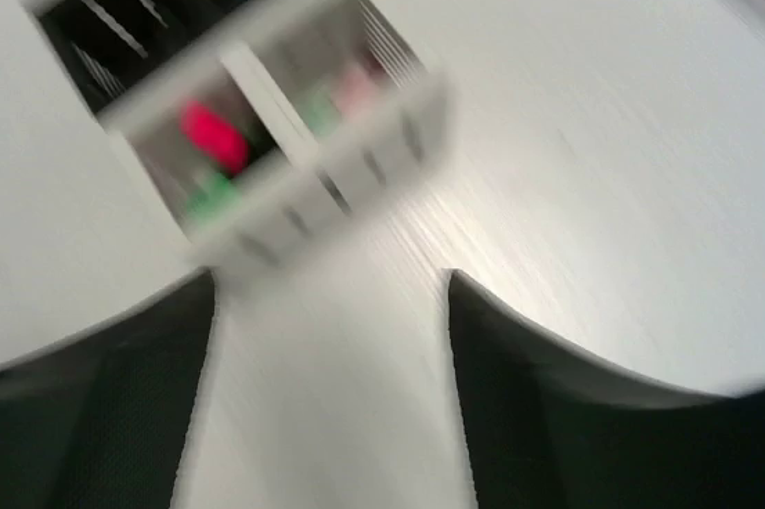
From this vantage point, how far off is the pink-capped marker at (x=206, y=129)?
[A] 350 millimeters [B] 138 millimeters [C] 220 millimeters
[A] 350 millimeters
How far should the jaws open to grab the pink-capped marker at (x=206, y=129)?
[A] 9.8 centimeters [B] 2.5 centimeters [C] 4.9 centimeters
[B] 2.5 centimeters
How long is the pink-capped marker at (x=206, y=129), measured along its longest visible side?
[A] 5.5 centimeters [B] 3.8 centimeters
[A] 5.5 centimeters
